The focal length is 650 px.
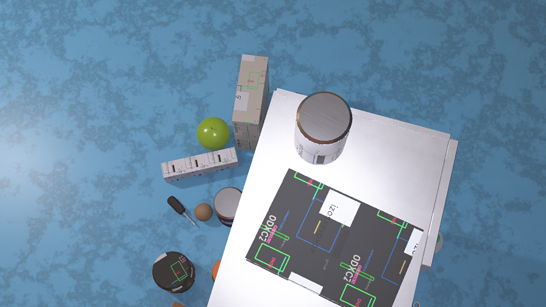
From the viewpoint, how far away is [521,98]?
1.607 metres

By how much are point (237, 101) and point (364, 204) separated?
22.13 inches

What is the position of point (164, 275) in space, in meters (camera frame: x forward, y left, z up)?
(1.384, 0.233, -0.262)

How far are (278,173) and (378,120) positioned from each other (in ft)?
0.549

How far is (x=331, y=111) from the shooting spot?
84.4 cm

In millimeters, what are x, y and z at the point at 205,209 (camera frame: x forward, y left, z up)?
(1491, 157, -129)

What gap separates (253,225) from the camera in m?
0.914

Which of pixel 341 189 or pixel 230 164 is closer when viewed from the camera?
pixel 341 189

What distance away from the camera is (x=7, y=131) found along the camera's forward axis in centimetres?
159.1

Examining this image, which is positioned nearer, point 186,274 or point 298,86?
point 186,274

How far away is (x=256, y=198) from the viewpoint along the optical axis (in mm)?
924

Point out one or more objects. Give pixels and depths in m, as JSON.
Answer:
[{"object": "ball", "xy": [203, 212], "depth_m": 1.488}, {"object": "jar", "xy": [173, 272], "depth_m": 1.385}, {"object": "can", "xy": [322, 127], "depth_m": 0.838}, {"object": "screwdriver", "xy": [178, 206], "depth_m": 1.515}]

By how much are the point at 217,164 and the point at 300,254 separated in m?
0.673

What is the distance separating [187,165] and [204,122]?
10.9 centimetres

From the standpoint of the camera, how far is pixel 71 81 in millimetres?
1628

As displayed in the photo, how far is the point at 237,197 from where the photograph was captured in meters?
1.428

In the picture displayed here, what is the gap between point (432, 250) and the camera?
90.2 cm

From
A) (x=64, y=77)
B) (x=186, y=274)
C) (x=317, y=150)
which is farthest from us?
(x=64, y=77)
